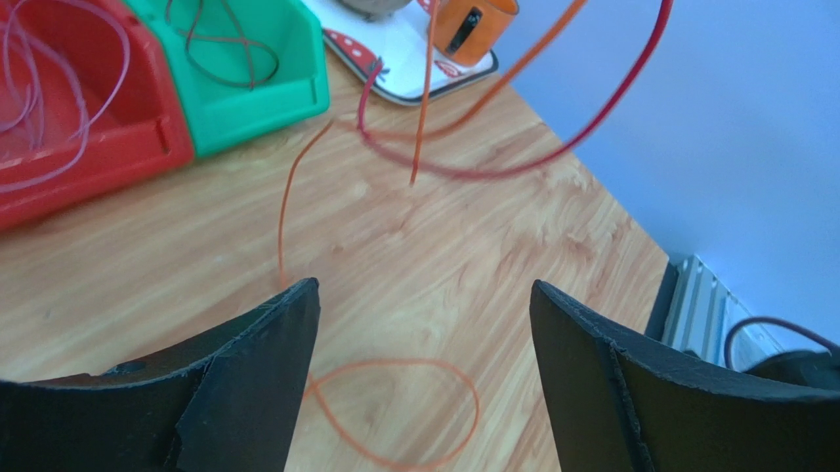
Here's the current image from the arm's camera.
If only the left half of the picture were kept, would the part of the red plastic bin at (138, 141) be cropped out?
No
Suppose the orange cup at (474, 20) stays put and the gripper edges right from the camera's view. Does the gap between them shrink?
Yes
